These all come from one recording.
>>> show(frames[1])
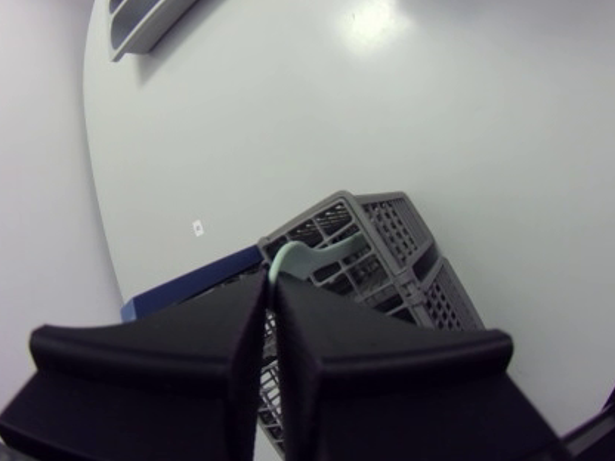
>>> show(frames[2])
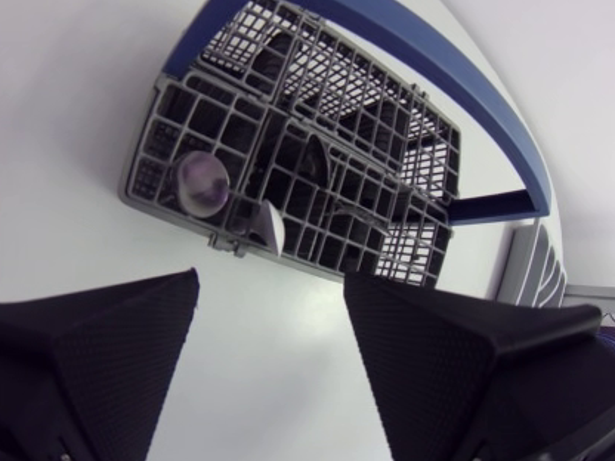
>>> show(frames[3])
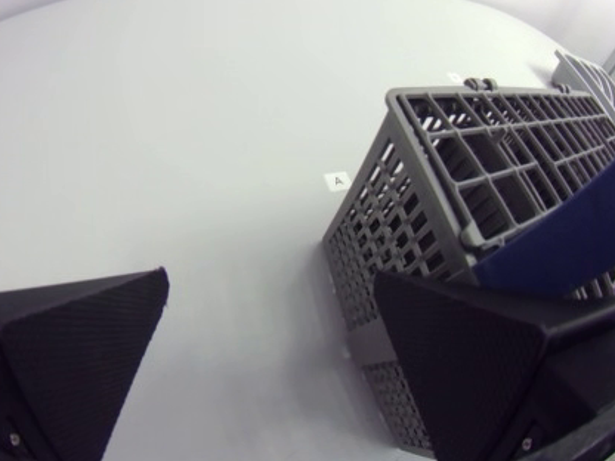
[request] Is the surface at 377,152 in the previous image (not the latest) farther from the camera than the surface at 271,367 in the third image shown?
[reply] yep
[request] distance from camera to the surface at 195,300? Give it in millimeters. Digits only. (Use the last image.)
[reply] 177
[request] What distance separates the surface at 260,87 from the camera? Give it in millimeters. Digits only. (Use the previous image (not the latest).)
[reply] 167
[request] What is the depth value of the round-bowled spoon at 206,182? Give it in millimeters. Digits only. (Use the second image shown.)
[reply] 131
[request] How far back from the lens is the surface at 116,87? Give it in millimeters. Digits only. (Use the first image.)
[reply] 471
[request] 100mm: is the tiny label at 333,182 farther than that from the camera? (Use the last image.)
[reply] yep
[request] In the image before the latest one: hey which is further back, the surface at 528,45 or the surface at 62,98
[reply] surface at 528,45
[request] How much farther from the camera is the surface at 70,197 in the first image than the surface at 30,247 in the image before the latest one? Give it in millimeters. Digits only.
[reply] 315
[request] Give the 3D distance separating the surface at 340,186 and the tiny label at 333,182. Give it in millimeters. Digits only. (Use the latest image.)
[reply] 6
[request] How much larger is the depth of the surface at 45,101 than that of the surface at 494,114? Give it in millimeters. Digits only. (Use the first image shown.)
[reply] 275
